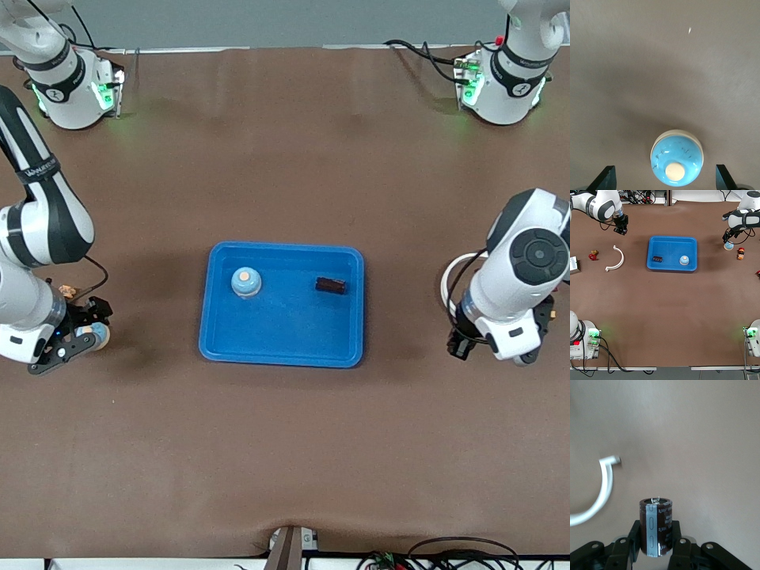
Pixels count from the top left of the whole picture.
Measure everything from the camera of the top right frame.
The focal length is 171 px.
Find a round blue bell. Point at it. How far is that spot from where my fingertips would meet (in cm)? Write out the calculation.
Where the fingertips would meet: pixel (665, 168), depth ≈ 16.4 cm
Round blue bell: pixel (677, 158), depth ≈ 17.3 cm
Forward = object depth − fingertip depth = 17.3 − 16.4 = 0.9 cm
Right of the fingertips ≈ 1.1 cm
Down from the fingertips ≈ -0.7 cm
Distance = √(forward² + right² + down²) = √(0.9² + 1.1² + (-0.7)²) = 1.6 cm
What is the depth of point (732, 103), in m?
0.199
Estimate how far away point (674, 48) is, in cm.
19.2
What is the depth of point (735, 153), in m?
0.210
